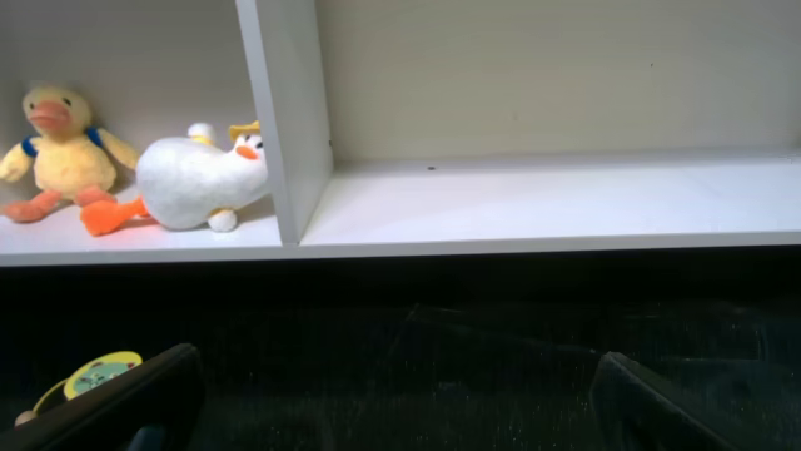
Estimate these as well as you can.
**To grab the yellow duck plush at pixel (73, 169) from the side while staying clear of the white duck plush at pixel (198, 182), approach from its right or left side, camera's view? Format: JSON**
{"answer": "left"}

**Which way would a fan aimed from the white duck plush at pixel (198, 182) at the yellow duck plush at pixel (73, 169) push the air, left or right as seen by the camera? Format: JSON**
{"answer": "left"}

